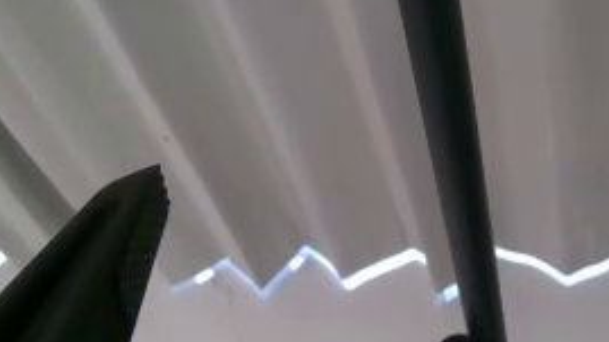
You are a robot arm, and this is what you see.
Camera distance of the spot at pixel <259, 134>? Roughly is fine. about 123 cm
camera to the spot at pixel <159, 148> distance pls
Roughly is fine. about 128 cm
From the camera, how far is the spot at pixel <311, 127>? Roughly is fine. about 117 cm
Work out how far the spot at pixel <139, 125> is from the camera's viewpoint. Roughly is fine. about 127 cm
